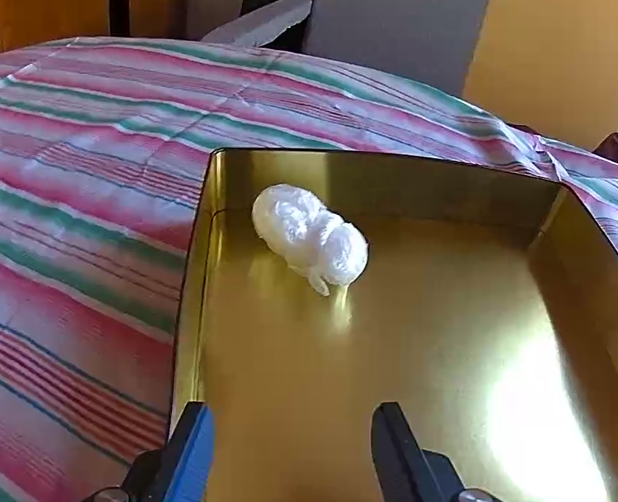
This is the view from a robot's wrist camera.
<question>What is the distance between the camera and the surface at 343,238?</question>
<answer>10.3 inches</answer>
<question>Depth-wise, how much farther is the surface at 215,363 than the surface at 91,471?</question>
<answer>2.1 inches</answer>
<question>When you look at this picture and think about how far things are from the camera, which would you say is nearer, the surface at 54,478 or the surface at 480,397?</question>
<answer>The surface at 54,478</answer>
<question>Nearer to camera: the surface at 81,6, or the surface at 5,232?</question>
<answer>The surface at 5,232</answer>
